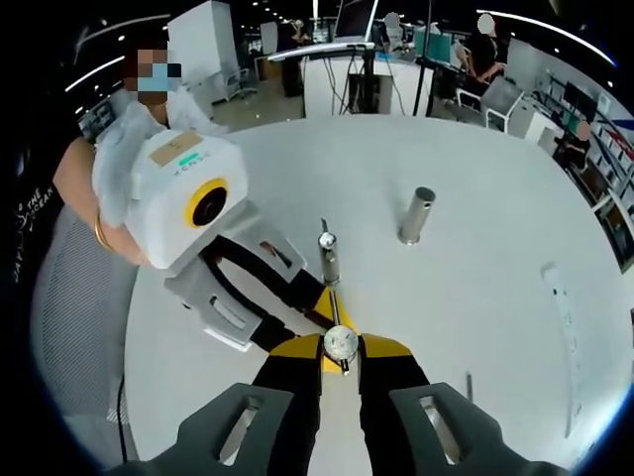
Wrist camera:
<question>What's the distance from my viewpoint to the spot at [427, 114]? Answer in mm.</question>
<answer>1769 mm</answer>
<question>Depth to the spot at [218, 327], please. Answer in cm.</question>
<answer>10.3 cm</answer>
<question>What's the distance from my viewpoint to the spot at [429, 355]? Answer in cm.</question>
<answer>14.9 cm</answer>
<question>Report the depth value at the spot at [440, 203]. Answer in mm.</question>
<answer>250 mm</answer>
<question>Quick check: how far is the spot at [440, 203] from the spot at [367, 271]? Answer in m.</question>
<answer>0.145 m</answer>
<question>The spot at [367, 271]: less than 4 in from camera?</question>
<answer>no</answer>
